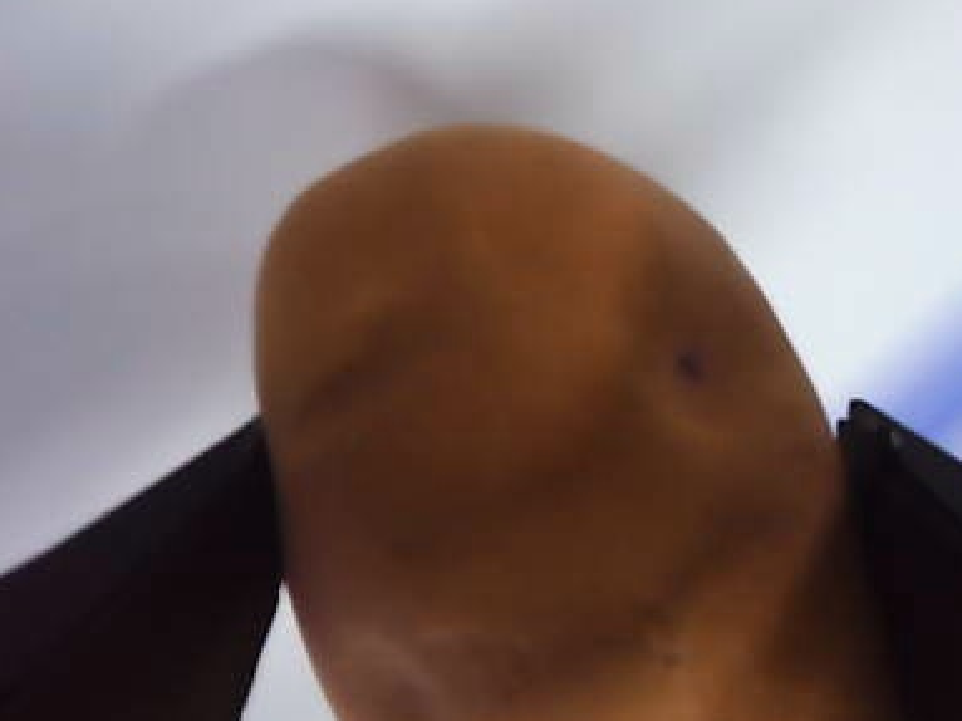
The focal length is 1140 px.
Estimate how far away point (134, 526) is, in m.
0.100
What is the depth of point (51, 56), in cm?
15.1
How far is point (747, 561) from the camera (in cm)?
9.7
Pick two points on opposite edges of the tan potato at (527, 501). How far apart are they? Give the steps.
Real size ≈ 5.3 cm
Endpoints: (286, 559), (827, 431)
Size in the image = √((827 - 286)² + (559 - 431)²) = 556 px
